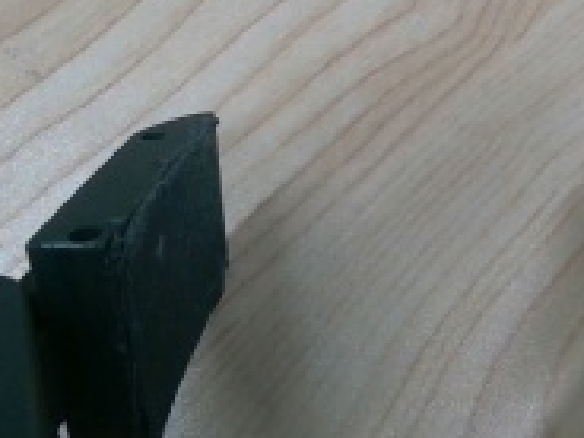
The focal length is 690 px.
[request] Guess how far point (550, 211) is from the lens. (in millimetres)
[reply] About 105 mm.
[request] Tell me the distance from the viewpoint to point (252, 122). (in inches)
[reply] Around 4.6 in.
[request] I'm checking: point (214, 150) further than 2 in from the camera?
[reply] Yes
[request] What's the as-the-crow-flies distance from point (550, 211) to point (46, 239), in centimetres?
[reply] They're about 7.3 cm apart.
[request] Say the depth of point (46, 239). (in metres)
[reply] Maybe 0.070 m.
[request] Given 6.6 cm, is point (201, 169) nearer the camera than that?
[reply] No
